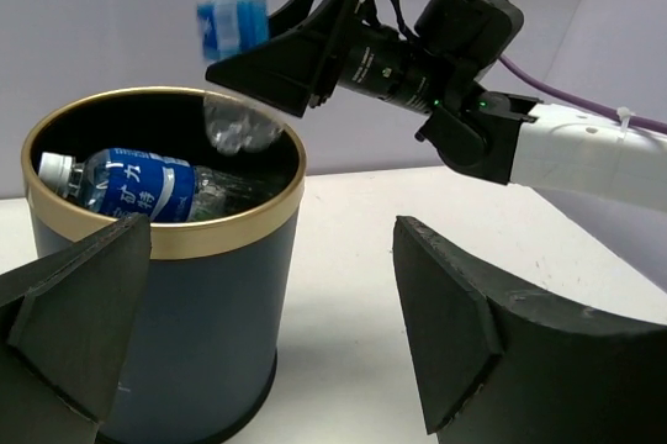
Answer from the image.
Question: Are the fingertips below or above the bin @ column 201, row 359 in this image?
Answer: above

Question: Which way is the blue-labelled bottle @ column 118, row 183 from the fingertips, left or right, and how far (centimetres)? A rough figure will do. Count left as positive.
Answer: 12

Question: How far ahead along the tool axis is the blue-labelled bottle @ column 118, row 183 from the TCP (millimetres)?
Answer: 142

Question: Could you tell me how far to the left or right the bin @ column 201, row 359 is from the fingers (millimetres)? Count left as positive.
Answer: 62

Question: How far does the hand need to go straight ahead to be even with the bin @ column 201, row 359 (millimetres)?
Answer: 45

